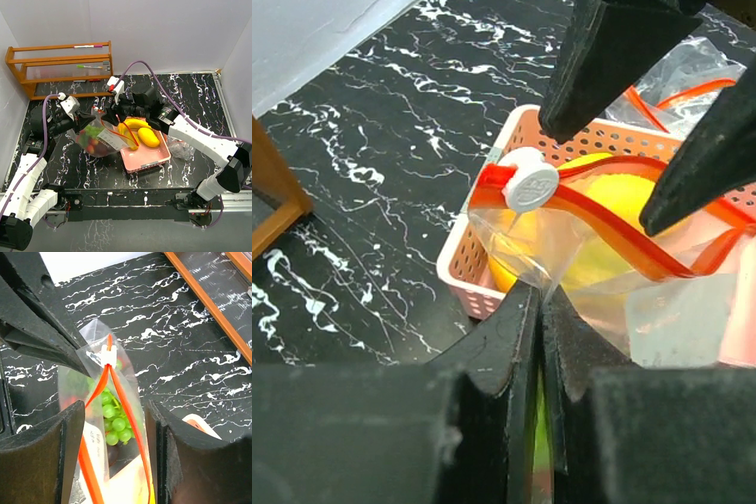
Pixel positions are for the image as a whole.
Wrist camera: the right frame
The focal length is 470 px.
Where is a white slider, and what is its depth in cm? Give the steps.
Pixel: (528, 187)
Edge pixels: (518, 150), (539, 206)
Span in the image = sqrt((539 - 518)^2 + (206 - 150)^2) = 60 px
Physical span ≈ 1.6 cm
Depth = focal length * physical span / span in the image = 470 * 1.6 / 60 = 12.5 cm
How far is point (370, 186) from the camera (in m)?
0.512
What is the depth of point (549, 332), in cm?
9.8
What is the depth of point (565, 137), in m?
0.162
